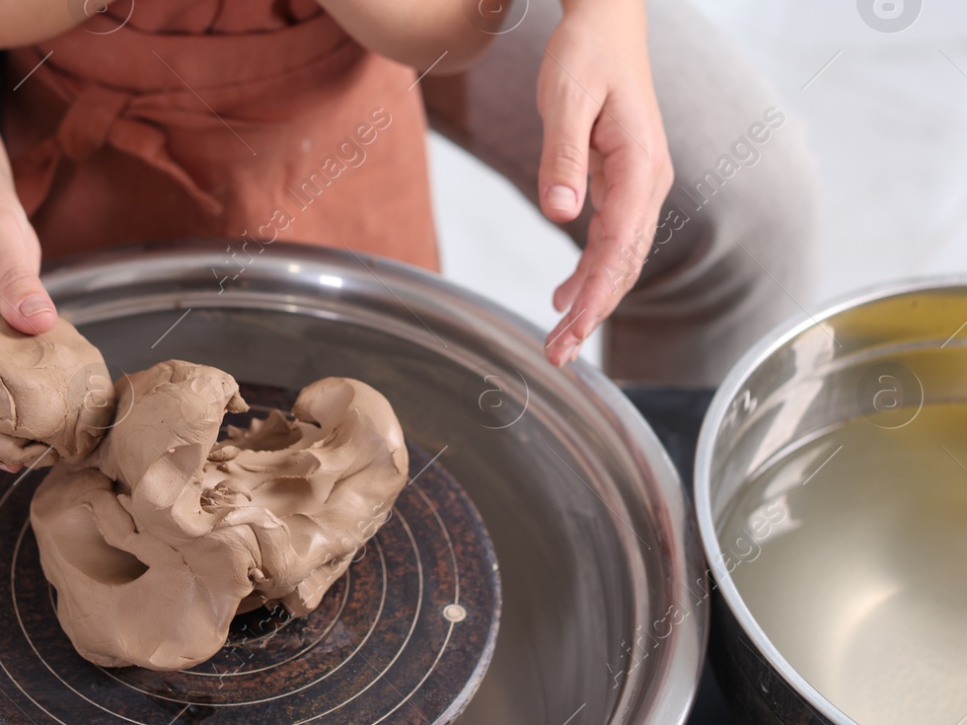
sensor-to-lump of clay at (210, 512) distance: 93.5 centimetres
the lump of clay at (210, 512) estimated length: 17.0 centimetres
